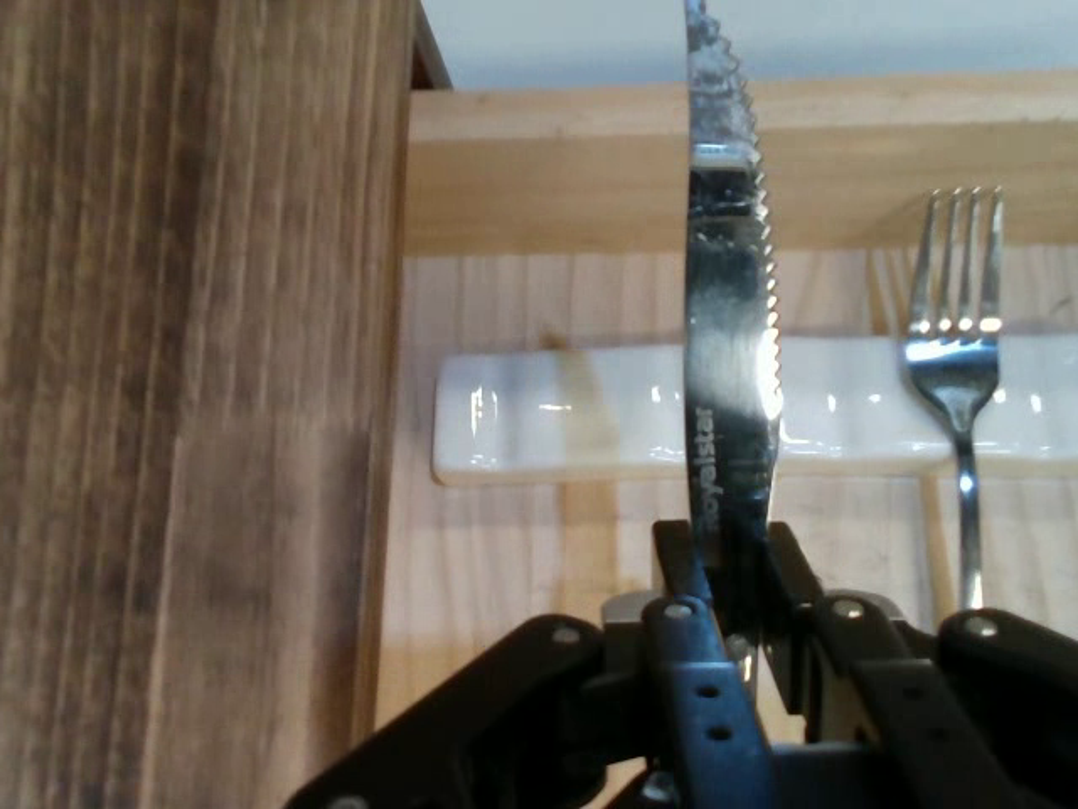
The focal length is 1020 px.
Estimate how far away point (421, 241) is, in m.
0.356
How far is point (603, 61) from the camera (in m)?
0.402
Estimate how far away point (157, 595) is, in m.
0.240
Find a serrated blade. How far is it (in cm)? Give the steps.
Location: (731, 321)
Endpoints: (686, 322), (775, 320)
Size in the image = sqrt((775 - 686)**2 + (322 - 320)**2) = 89 px
Physical size ~ 1.5 cm
Depth = focal length * physical size / size in the image = 1020 * 1.5 / 89 = 17.2 cm
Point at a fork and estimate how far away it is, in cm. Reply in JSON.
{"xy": [952, 344], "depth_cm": 31.7}
